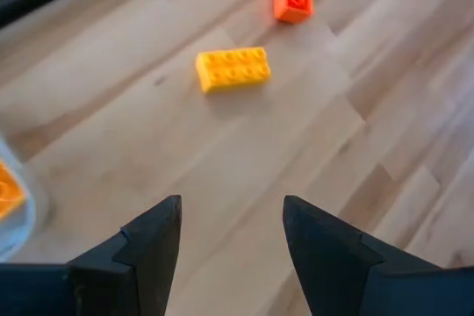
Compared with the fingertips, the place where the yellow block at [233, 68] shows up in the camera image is higher.
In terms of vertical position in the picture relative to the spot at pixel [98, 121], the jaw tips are further down.
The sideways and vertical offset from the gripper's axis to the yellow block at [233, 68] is 1 cm right and 5 cm up.
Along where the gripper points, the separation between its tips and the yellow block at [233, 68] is 18 cm.
